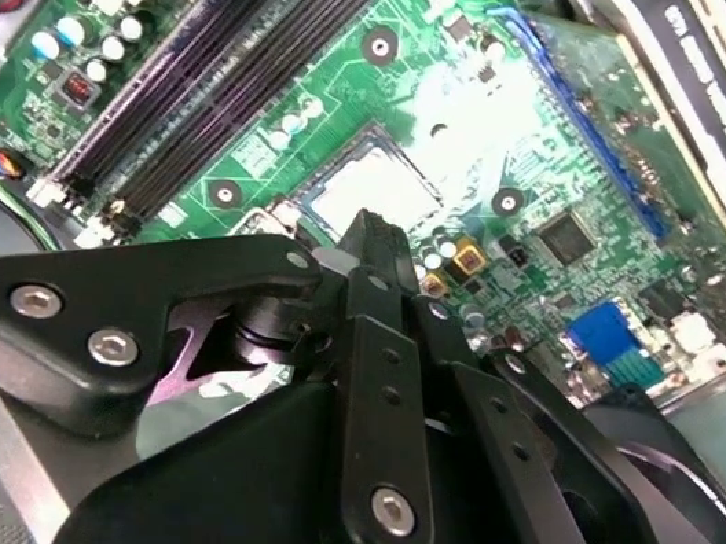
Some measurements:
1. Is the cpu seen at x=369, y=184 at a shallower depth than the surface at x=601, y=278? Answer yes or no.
yes
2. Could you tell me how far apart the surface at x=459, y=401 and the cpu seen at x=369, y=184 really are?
Close to 11.6 cm.
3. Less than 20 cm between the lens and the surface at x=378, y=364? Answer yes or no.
yes
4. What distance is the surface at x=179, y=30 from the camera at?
14.9 cm.
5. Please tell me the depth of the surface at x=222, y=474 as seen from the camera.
About 6.5 cm.
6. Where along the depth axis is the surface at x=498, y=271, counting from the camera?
Maybe 22.5 cm.
